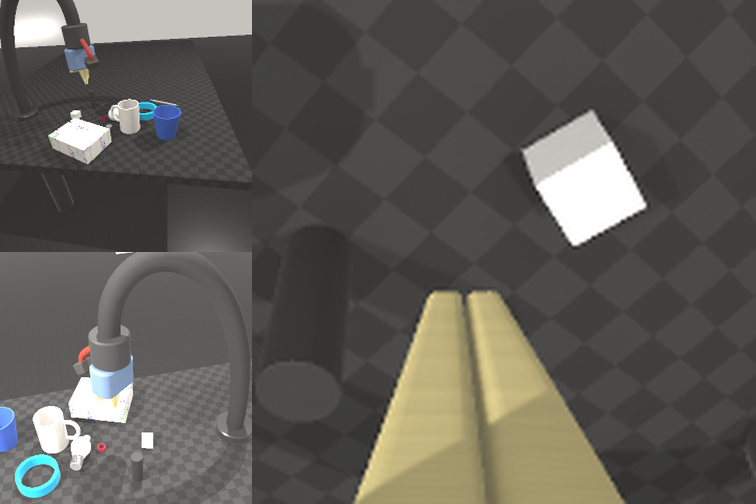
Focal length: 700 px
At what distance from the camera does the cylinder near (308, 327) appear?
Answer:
~19.1 centimeters.
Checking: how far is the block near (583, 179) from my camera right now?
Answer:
~21.3 centimeters.
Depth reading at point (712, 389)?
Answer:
~31.2 centimeters.
